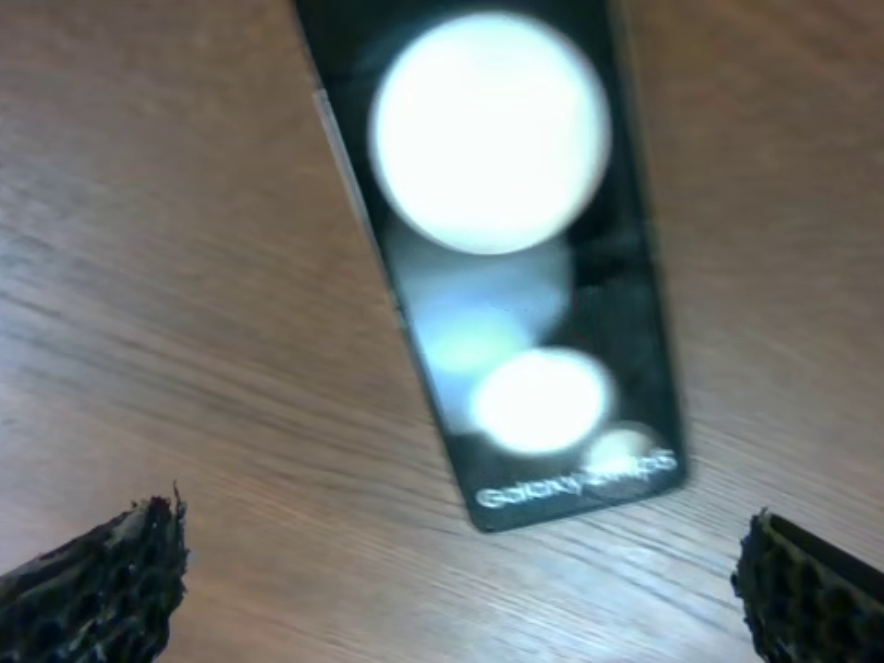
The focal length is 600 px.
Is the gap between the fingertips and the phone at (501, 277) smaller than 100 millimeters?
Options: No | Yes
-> Yes
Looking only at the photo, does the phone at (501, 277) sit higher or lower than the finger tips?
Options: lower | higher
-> higher
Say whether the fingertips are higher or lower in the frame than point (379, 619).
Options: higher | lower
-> higher
